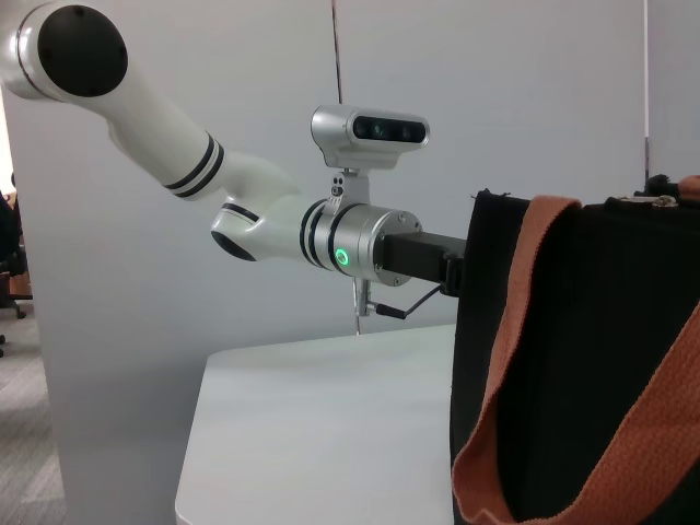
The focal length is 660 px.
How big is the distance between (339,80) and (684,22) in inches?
16.89

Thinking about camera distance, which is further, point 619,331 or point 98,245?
point 98,245

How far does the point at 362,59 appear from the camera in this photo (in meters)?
0.822

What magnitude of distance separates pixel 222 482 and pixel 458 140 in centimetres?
53.9

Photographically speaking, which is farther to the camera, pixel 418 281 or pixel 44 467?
pixel 44 467

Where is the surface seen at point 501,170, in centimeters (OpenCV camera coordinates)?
(18.8, -12.3, 86.8)

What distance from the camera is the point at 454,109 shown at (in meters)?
0.848

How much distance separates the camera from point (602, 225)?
0.279 m

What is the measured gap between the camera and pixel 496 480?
328mm

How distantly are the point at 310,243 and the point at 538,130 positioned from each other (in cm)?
47.9

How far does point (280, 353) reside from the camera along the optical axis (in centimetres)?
79.6

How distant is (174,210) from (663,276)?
2.160ft

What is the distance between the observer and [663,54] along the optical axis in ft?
2.815

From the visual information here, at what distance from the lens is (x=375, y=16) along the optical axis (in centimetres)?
81.8

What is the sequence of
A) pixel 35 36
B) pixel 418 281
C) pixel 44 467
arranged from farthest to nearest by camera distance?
pixel 44 467, pixel 418 281, pixel 35 36

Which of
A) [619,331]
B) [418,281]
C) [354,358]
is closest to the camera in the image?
[619,331]

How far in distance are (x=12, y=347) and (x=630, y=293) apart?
3.912m

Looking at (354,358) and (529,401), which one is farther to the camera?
(354,358)

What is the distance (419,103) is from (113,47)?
0.477 metres

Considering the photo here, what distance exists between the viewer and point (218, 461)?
0.520 metres

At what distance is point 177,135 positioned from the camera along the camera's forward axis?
0.491 metres

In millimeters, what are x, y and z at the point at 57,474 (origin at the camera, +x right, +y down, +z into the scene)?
(-937, 656, 2089)

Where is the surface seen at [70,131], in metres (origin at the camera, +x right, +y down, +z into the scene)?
(-0.336, -0.155, 0.782)
